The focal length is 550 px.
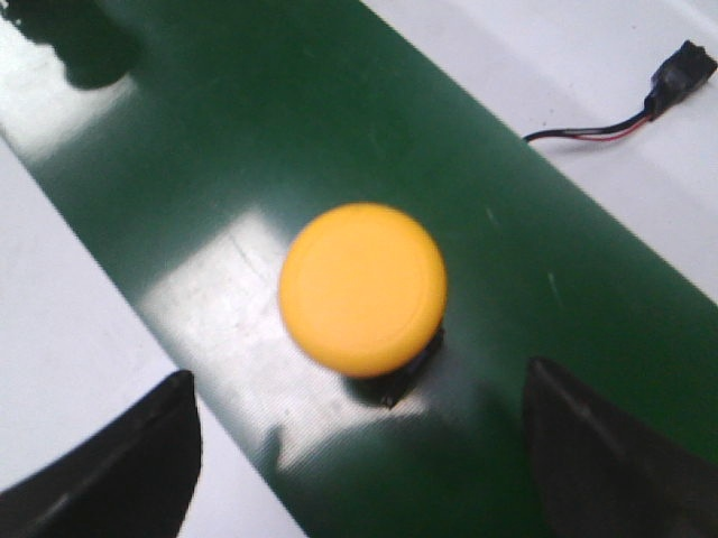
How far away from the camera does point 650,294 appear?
0.623ft

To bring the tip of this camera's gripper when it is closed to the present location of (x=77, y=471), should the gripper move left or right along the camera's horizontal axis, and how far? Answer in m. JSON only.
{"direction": "left", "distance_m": 0.042}

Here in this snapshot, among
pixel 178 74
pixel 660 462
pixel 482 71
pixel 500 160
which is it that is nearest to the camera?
pixel 660 462

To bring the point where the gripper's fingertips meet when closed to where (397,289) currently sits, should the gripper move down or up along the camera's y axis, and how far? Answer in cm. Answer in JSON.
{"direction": "up", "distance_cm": 2.5}

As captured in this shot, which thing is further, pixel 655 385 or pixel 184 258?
pixel 184 258

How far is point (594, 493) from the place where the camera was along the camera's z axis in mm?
87

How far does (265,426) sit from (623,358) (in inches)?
4.81

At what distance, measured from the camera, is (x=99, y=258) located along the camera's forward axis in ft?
0.709

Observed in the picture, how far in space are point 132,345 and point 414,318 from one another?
0.672 feet

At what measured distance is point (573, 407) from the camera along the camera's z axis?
0.303 feet

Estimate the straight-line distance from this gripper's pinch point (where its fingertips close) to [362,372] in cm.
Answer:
0.7

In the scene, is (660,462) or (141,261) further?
(141,261)

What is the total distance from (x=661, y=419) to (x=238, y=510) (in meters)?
0.177

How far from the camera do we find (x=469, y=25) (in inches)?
12.30

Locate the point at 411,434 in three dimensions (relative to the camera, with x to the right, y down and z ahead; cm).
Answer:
(1.8, 5.9, 18.3)

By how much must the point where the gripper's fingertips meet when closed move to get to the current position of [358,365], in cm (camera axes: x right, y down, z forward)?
(-0.2, -0.9, 0.1)

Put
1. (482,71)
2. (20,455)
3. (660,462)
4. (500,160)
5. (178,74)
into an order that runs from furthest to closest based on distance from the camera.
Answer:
1. (482,71)
2. (20,455)
3. (178,74)
4. (500,160)
5. (660,462)

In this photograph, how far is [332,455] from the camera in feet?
0.603

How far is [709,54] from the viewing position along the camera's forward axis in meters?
0.295

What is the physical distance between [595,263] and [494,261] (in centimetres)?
3.4

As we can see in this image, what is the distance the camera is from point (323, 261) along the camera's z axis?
12.3cm

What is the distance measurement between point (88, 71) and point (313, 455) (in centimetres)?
18.9

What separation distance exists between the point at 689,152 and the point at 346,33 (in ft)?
0.595

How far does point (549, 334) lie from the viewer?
0.189 meters

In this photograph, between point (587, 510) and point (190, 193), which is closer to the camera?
point (587, 510)

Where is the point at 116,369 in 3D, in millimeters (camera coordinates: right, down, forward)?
(-118, 56, 275)

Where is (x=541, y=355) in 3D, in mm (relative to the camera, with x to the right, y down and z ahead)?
(63, 34, 187)
